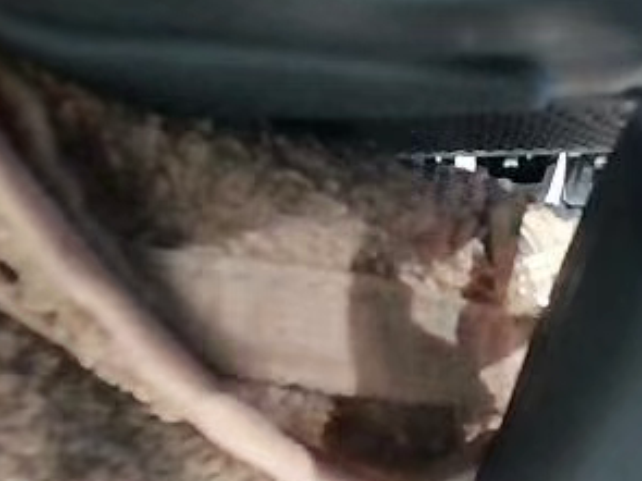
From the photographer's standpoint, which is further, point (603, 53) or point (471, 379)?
point (471, 379)

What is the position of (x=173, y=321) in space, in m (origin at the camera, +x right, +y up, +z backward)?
(-0.015, -0.009, -0.073)

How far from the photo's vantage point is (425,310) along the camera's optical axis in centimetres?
7.7

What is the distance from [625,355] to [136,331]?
0.160 ft

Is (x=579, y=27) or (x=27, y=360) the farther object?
(x=27, y=360)

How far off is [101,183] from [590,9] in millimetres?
49

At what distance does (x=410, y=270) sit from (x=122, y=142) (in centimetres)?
3.4

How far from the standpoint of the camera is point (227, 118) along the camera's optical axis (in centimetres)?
7.4

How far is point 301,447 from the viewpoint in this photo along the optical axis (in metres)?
0.072

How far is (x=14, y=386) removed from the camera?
7.5 cm

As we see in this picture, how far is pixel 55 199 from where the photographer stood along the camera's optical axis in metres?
0.072

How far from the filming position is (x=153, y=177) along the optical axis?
73 millimetres

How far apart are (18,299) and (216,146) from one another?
25mm

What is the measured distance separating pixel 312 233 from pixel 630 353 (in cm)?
3.6

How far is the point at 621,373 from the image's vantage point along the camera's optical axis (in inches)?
2.26

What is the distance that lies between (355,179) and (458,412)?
0.030m

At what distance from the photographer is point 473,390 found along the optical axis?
0.078 metres

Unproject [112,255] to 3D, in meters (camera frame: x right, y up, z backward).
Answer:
(-0.021, -0.002, -0.074)

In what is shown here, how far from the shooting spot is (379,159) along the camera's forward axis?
0.082m

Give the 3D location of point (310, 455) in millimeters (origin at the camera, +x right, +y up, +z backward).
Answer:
(-1, -24, -72)

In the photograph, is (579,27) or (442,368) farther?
(442,368)
